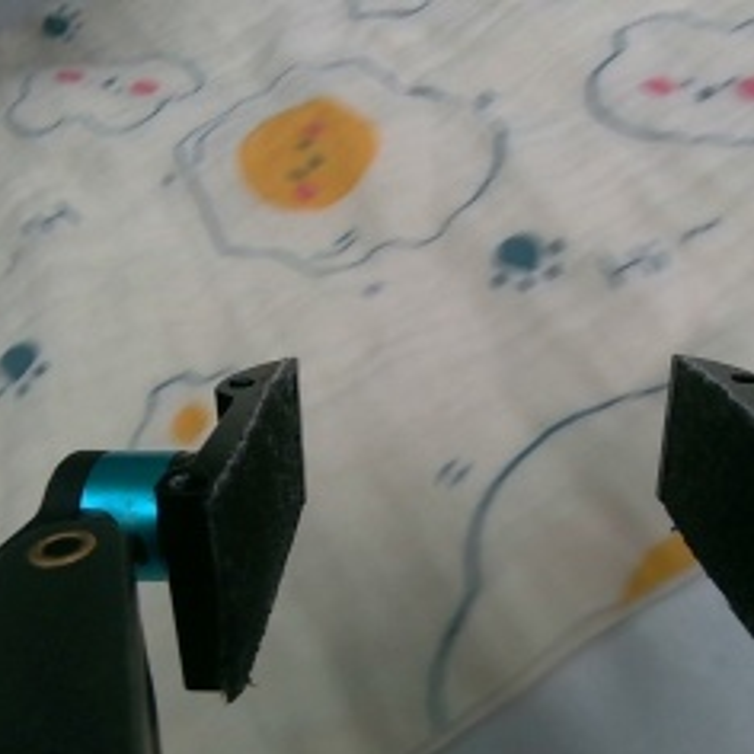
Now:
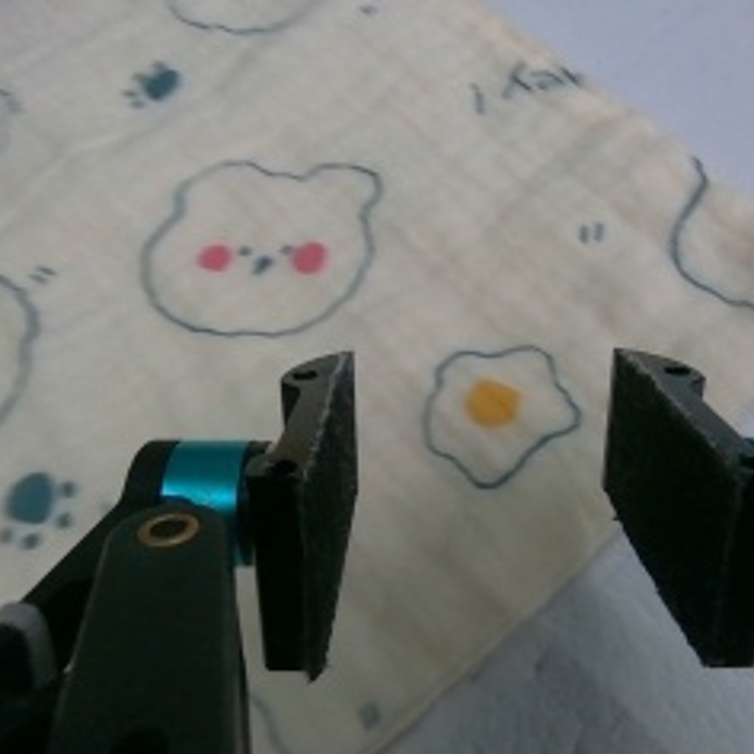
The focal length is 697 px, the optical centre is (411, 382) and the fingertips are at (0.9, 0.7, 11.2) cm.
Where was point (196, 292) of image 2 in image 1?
[648, 109]
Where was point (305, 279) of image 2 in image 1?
out of view
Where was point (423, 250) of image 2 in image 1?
out of view
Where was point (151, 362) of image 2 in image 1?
[616, 157]
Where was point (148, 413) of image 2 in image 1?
[621, 195]
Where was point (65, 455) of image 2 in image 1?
[549, 220]
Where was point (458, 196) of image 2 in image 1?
out of view
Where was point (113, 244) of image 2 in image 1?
[558, 73]
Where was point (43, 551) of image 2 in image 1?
[538, 291]
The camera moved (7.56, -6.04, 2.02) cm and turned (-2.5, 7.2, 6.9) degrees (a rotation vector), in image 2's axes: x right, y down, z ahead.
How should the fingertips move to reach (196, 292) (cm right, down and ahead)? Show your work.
Match in image 1: (648, 109)
Lens distortion: small
With the camera's turn undone = (648, 109) rotated by (2.5, -7.2, -6.9) degrees = (522, 61)
Shift in x = 522 − 196 = 326 px
Pixels from centre = 522 − 411 = 111 px
Depth = (focal length × move right − pixels from centre × move ahead) ÷ shift = (697 × 7.56 − 111 × 2.02) ÷ 326 = (5269.32 − 224.22) ÷ 326 = 5045.1 ÷ 326 = 15.5 cm
Right of the camera = (x − centre x) × depth ÷ focal length = (196 − 411) × 15.5 ÷ 697 = -4.8 cm
Down from the camera = (y − centre y) × depth ÷ focal length = (292 − 382) × 15.5 ÷ 697 = -2.0 cm
Offset = (right, down, depth) − fingertips = (-4.8, -2.0, 15.5) − (0.9, 0.7, 11.2) = (-5.7, -2.7, 4.3) cm
If I closed now, would that point be between the fingertips? no
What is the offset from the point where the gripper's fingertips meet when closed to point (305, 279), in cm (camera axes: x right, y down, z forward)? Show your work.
Match in image 1: out of view, so can't triangulate
Depth ≈ 15.1 cm
Right of the camera = (x − centre x) × depth ÷ focal length = (305 − 411) × 15.1 ÷ 697 = -2.3 cm
Down from the camera = (y − centre y) × depth ÷ focal length = (279 − 382) × 15.1 ÷ 697 = -2.2 cm
Offset = (right, down, depth) − fingertips = (-2.3, -2.2, 15.1) − (0.9, 0.7, 11.2) = (-3.2, -2.9, 3.9) cm
If I closed now, would that point be between the fingertips? no
